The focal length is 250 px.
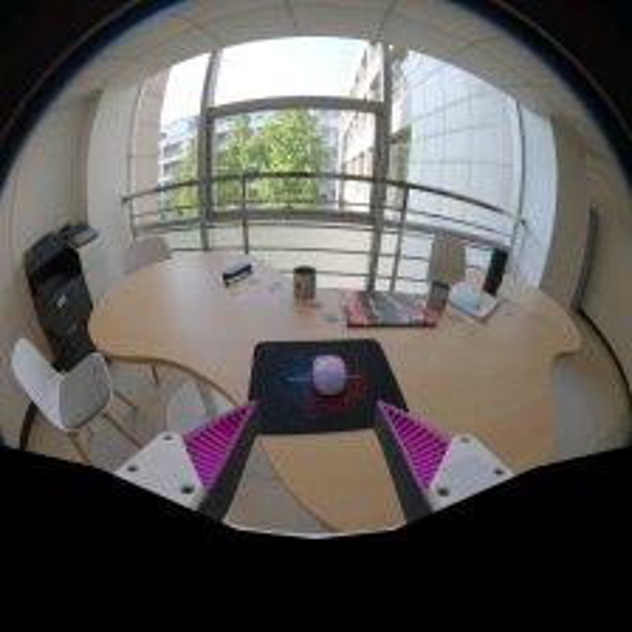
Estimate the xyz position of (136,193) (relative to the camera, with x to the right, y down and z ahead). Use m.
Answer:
(-1.790, -1.215, 1.715)

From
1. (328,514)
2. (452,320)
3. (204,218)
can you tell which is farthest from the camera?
(204,218)

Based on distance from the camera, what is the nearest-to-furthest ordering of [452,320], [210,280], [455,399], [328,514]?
[328,514]
[455,399]
[452,320]
[210,280]

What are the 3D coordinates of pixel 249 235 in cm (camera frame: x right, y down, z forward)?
(-57.6, -68.8, 200.7)

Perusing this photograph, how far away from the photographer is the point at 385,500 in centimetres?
27.3

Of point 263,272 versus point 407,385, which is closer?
point 407,385

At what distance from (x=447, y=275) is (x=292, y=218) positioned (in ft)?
4.302

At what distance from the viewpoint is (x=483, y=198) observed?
2.111 metres

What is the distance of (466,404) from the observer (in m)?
0.422

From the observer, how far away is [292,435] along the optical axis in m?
0.375

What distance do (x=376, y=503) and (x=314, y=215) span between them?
6.595ft

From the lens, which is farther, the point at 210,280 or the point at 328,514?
the point at 210,280

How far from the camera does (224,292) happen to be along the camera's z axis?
2.615 ft

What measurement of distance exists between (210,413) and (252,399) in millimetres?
945

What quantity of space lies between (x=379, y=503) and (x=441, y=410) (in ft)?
0.754

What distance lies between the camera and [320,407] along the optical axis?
42.6 centimetres

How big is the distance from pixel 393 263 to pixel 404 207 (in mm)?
520

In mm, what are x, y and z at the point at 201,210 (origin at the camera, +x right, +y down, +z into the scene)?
(-1015, -930, 1876)

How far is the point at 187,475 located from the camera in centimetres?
6.8

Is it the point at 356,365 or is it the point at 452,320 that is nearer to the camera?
the point at 356,365

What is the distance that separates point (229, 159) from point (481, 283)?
2.021 m

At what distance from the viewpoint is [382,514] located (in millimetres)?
252

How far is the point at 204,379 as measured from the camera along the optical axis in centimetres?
47.8
